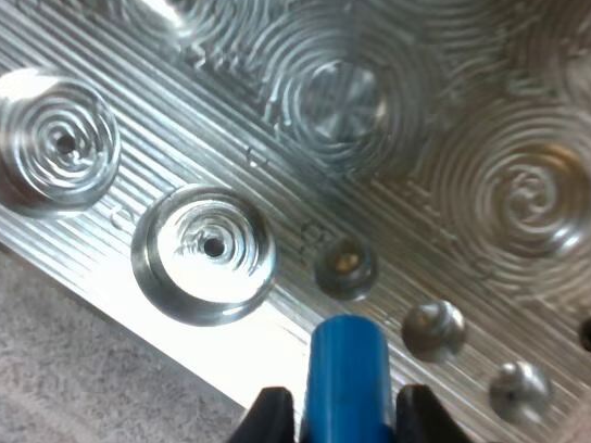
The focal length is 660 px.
Operator: Let me know the depth of the spot at pixel 199,160.
(A) 18.5 centimetres
(B) 2.1 centimetres
(C) 9.0 centimetres
(D) 4.4 centimetres
Robot: A
Operator: Guess how far the spot at pixel 120,92 is from the lens.
(A) 39.4 centimetres
(B) 84.7 centimetres
(C) 18.3 centimetres
Robot: C
Operator: From the camera, how far is the spot at pixel 530,318?
(A) 29.0 centimetres
(B) 18.8 centimetres
Robot: B
Operator: Work out how far the spot at pixel 474,104 is from the camera's viewpoint.
(A) 11.9 centimetres
(B) 18.1 centimetres
Robot: B
